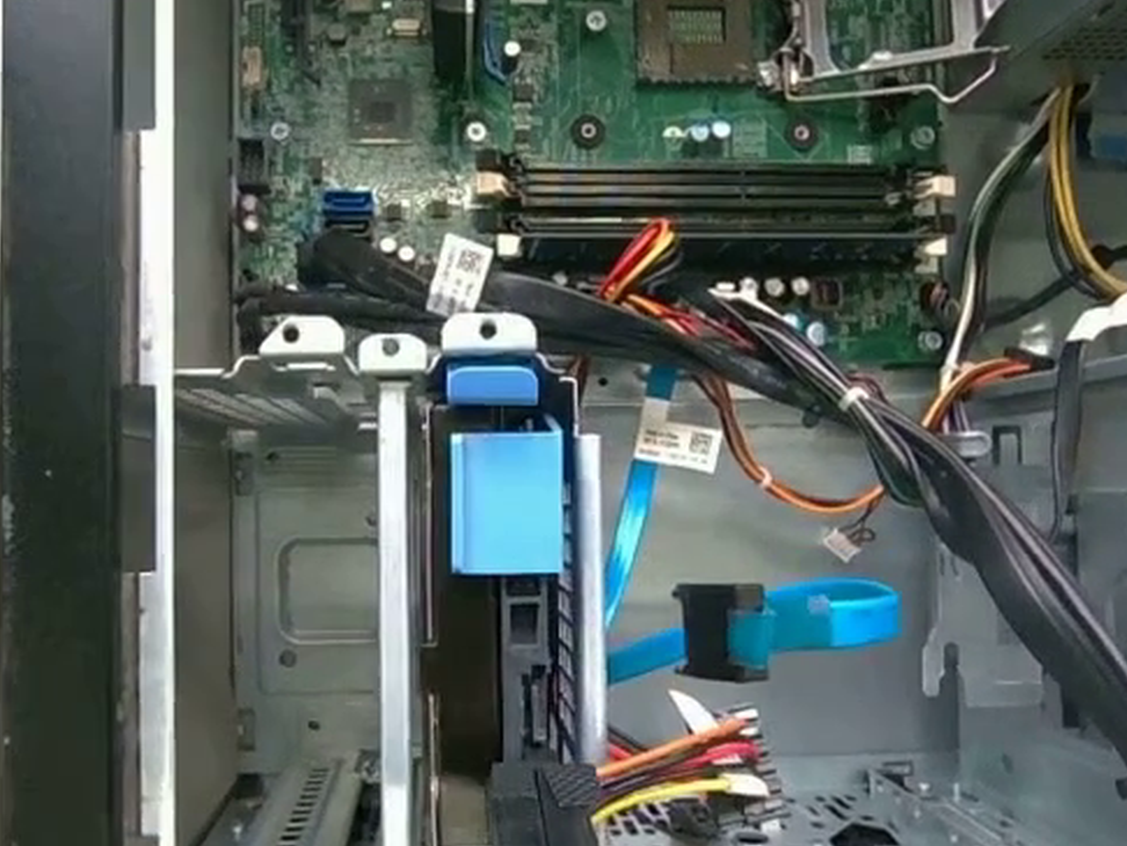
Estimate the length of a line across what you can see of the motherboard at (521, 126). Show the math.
Actual size: about 24.6 cm
Edges: (237, 126), (938, 126)
Size in pixels = 938 - 237 = 701 px
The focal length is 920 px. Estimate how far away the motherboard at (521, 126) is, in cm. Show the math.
Depth = focal length * actual size / size in pixels = 920 * 24.6 / 701 = 32.3 cm
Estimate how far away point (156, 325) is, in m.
0.16
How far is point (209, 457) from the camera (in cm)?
29.1
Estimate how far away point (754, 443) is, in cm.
33.2
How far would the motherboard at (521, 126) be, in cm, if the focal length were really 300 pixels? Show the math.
Depth = focal length * actual size / size in pixels = 300 * 24.6 / 701 = 10.5 cm
